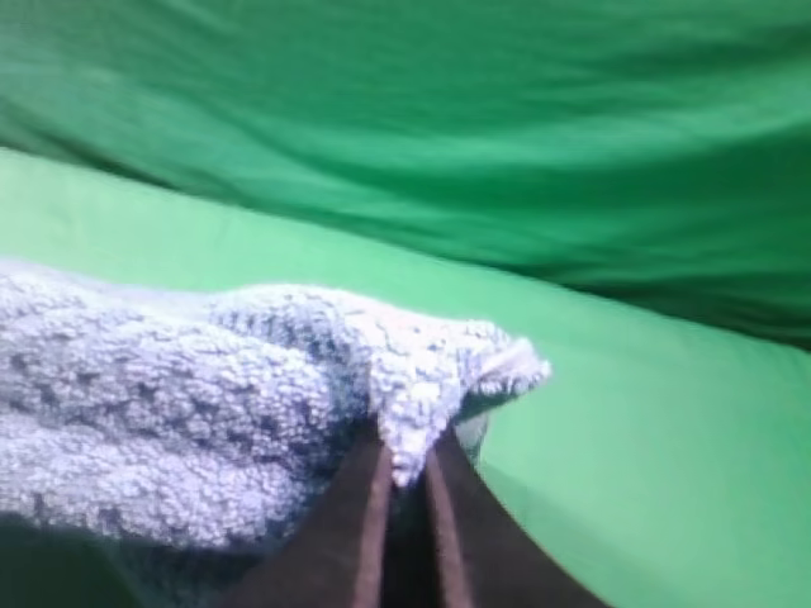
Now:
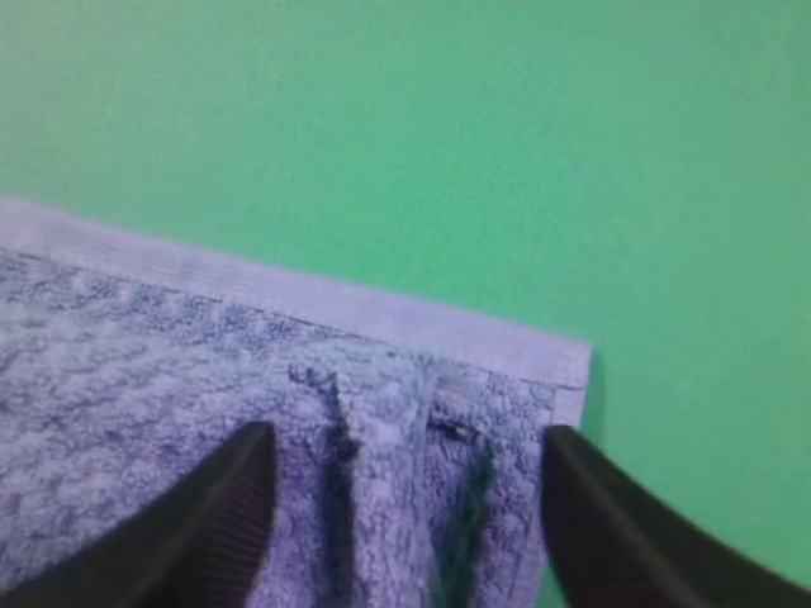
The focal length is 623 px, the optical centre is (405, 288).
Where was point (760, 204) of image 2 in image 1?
out of view
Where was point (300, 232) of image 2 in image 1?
out of view
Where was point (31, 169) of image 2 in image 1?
out of view
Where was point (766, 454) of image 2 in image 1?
out of view
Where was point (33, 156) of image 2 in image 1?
out of view
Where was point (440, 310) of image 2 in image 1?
out of view
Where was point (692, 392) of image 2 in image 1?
out of view
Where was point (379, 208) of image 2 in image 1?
out of view
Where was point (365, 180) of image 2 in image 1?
out of view
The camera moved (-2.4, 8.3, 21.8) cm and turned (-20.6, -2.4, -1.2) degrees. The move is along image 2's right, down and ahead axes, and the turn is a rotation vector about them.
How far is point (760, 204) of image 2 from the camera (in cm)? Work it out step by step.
In image 1: out of view, so can't triangulate
Estimated depth ≈ 18.0 cm
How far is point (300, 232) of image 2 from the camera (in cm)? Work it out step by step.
In image 1: out of view, so can't triangulate
Estimated depth ≈ 17.3 cm
